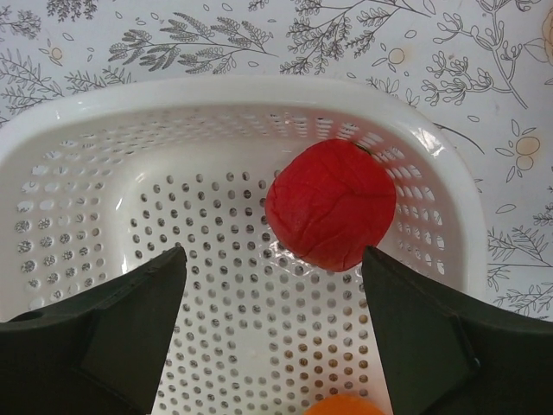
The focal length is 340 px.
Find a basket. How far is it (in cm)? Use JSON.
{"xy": [117, 175], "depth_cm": 22.8}
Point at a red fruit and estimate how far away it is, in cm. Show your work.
Position in the image: (331, 202)
Edges: (288, 248), (375, 162)
Size in the image = sqrt((375 - 288)^2 + (248 - 162)^2) = 122 px
Actual size ≈ 5.9 cm
Depth = focal length * actual size / size in the image = 340 * 5.9 / 122 = 16.4 cm
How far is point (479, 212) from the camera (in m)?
0.13
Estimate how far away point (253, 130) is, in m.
0.19
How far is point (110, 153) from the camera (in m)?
0.20
